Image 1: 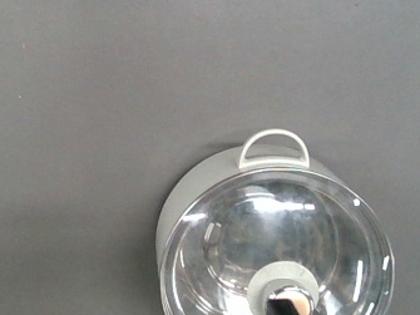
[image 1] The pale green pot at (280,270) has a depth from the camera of forty-eight centimetres.
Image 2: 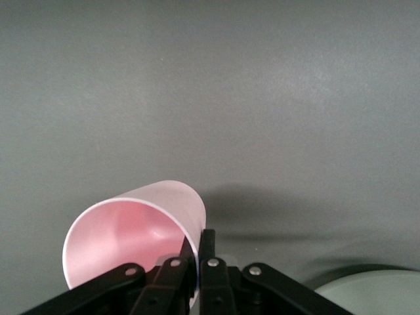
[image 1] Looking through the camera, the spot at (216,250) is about fifty-nine centimetres away.
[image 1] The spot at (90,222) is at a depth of sixty-one centimetres.
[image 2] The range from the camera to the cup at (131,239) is eighteen centimetres.
